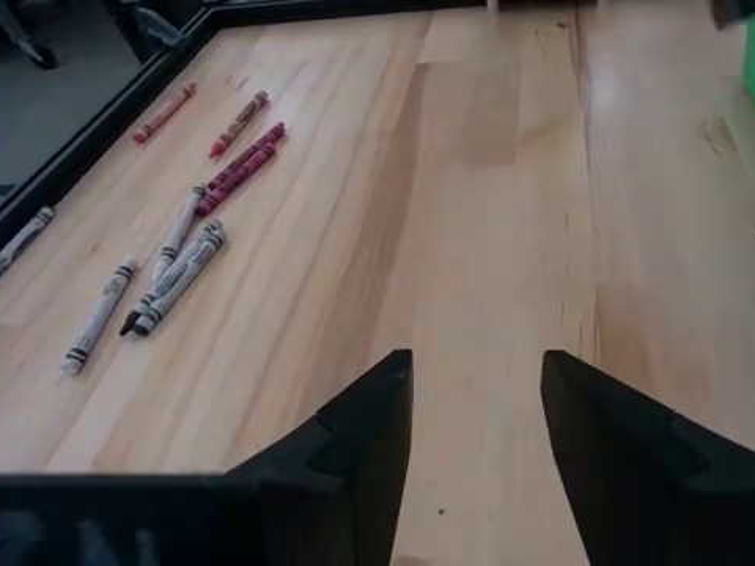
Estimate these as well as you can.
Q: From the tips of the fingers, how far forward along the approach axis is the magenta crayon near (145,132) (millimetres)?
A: 342 millimetres
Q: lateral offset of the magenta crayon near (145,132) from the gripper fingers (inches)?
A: 10.1 inches left
